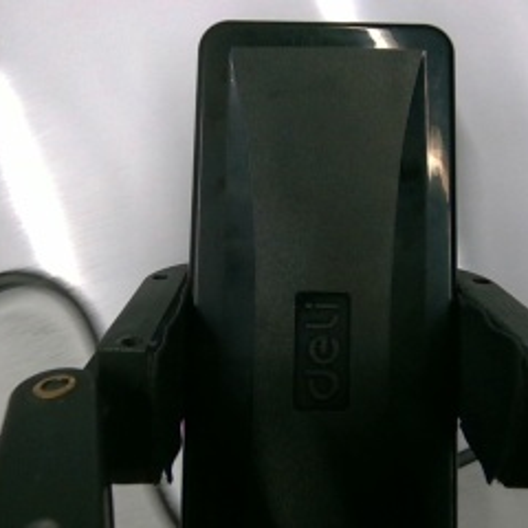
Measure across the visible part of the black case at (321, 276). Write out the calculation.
Actual size ≈ 4.2 cm
Endpoints: (192, 274), (452, 279)
Apparent size = √((452 - 192)² + (279 - 274)²) = 260 px
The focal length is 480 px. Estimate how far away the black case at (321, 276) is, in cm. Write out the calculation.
Distance = focal length × actual size / apparent size = 480 × 4.2 / 260 = 7.8 cm
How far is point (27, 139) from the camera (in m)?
0.118
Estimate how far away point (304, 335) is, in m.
0.075
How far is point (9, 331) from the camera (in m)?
0.117
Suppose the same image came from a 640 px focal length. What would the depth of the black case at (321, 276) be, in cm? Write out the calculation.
Distance = focal length × actual size / apparent size = 640 × 4.2 / 260 = 10.3 cm
